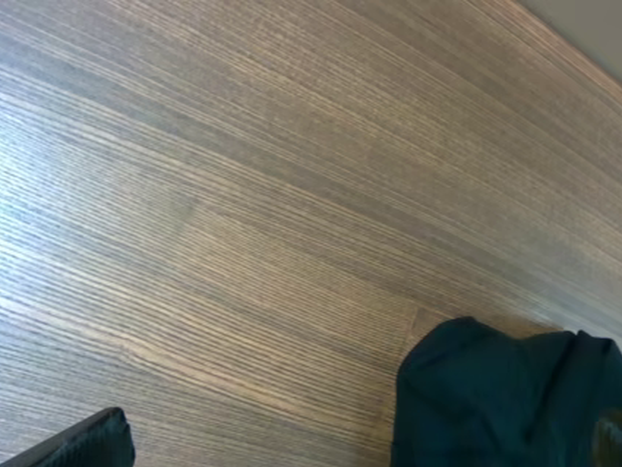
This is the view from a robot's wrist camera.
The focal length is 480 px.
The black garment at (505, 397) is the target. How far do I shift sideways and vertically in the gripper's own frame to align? 87 millimetres right, 130 millimetres down
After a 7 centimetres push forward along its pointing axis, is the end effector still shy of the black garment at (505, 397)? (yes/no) yes
